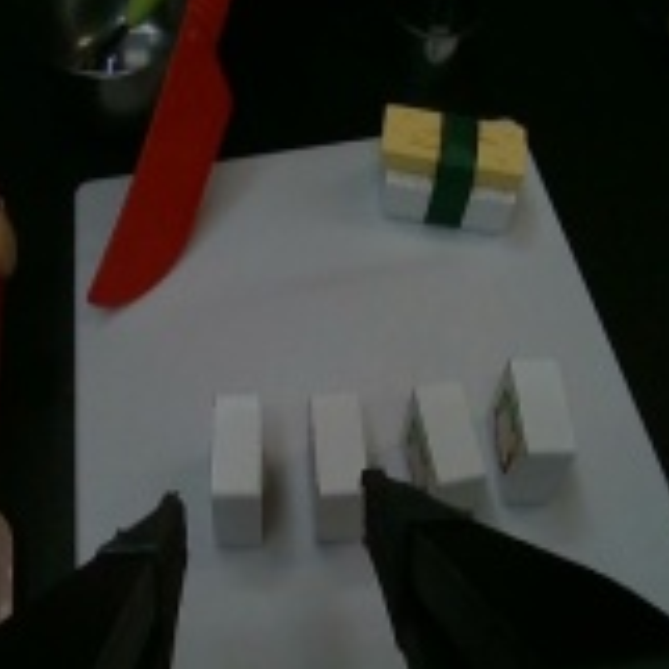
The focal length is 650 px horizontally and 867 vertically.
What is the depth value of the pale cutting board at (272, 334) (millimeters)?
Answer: 342 millimeters
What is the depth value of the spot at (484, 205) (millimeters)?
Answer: 374 millimeters
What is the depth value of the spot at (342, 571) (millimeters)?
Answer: 286 millimeters
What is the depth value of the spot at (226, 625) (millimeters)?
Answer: 269 millimeters
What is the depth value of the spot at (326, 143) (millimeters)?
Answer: 413 millimeters
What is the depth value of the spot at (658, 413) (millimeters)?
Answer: 342 millimeters
